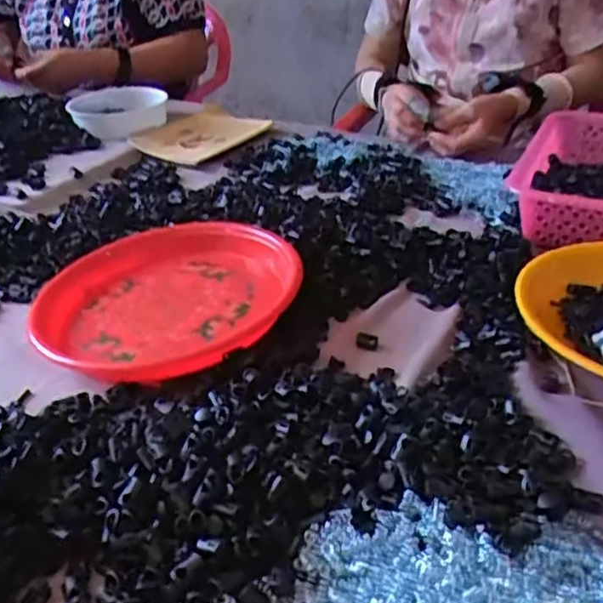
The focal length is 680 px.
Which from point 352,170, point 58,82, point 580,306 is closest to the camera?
point 580,306

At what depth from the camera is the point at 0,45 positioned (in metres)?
1.210

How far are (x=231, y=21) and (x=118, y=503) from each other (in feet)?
6.041

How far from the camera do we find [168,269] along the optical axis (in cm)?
70.7

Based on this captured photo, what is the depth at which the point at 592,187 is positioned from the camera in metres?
0.794

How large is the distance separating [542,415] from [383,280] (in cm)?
22.7

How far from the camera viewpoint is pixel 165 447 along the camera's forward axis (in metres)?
0.458

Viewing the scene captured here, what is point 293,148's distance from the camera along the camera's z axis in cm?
100.5

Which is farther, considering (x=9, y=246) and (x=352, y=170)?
(x=352, y=170)

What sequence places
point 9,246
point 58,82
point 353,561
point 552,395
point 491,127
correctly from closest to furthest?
point 353,561 < point 552,395 < point 9,246 < point 491,127 < point 58,82

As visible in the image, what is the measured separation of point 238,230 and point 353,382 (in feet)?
0.822

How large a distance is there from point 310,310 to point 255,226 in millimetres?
131

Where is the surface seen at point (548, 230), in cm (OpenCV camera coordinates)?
(27.5, -7.8, 74.8)

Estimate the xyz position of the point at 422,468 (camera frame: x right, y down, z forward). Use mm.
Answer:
(80, 111, 449)

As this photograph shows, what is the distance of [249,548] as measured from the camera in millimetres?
405

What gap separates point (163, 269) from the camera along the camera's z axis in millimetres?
707

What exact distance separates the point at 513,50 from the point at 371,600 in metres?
1.088

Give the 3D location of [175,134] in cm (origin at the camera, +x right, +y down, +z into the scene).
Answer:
(-20.7, -27.4, 110.7)

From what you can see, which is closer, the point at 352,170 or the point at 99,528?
the point at 99,528

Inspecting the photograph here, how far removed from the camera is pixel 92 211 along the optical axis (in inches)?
32.54

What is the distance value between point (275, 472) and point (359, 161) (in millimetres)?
610

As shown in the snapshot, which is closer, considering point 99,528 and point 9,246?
point 99,528

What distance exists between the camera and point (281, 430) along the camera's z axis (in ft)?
1.617
